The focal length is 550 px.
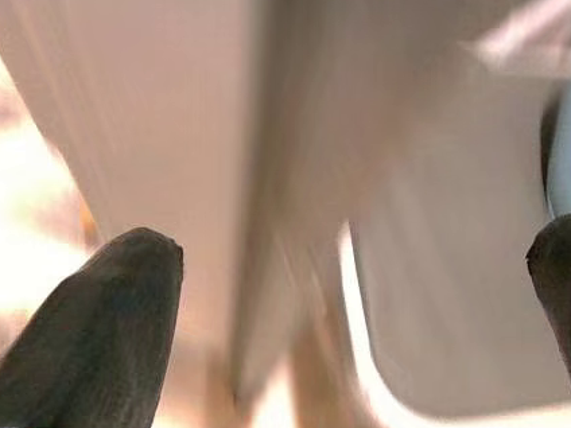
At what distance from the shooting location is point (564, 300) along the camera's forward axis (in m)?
0.087

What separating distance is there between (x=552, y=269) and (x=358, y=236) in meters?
0.337

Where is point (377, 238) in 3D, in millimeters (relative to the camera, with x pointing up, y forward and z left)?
(-20, 431, -74)

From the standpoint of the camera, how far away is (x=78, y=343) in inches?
2.61

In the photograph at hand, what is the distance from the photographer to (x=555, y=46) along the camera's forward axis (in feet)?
1.777

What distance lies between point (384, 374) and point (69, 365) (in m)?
0.357

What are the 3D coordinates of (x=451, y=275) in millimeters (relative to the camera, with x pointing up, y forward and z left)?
(-49, 429, -134)

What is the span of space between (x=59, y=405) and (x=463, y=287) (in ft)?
1.324

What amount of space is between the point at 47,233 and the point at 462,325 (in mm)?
666

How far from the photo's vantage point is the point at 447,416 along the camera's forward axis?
1.264ft

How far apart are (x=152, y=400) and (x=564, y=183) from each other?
436mm

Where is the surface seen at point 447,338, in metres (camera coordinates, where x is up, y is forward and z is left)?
(-0.095, 0.408, -0.124)

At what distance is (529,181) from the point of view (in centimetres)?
47.7

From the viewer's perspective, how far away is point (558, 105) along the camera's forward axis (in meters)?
0.518

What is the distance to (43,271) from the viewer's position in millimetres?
828

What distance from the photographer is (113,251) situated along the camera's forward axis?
90 millimetres

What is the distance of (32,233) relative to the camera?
85.4 cm
